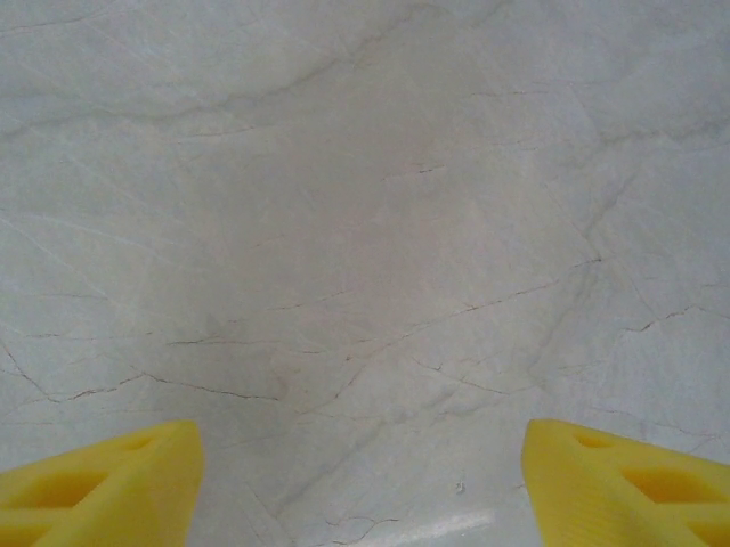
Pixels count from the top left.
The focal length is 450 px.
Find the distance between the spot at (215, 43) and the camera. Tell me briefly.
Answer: 220 mm.
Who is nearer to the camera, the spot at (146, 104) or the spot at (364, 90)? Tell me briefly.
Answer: The spot at (146, 104).
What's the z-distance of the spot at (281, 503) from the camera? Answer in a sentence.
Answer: It's 199 mm away.
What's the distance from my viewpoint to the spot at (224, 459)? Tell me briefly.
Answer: 195 mm or so.
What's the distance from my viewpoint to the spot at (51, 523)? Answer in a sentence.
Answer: It's roughly 58 mm from the lens.
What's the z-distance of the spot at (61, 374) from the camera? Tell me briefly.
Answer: Close to 181 mm.
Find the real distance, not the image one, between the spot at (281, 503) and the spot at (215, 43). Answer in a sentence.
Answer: They're about 221 mm apart.
